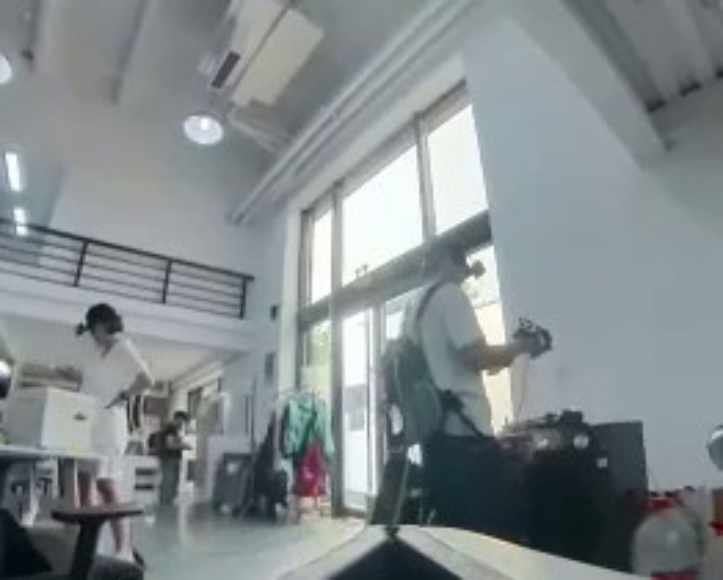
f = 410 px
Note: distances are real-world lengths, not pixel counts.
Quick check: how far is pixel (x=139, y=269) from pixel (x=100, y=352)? 4.12 metres
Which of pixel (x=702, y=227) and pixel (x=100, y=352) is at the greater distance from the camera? Pixel (x=100, y=352)
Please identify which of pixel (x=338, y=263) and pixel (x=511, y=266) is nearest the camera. Pixel (x=511, y=266)
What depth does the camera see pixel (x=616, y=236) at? 2.45 metres
